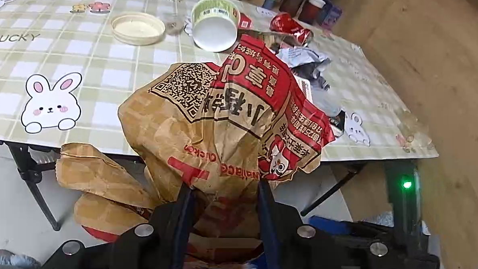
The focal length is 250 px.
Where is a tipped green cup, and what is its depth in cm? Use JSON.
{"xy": [216, 23], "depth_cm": 35.8}
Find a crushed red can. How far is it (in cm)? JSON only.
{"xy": [290, 27], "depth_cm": 55.9}
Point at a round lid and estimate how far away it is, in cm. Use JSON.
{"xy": [138, 28], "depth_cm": 37.7}
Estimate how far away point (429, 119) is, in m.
0.633
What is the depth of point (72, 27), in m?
0.322
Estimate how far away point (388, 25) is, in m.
0.797
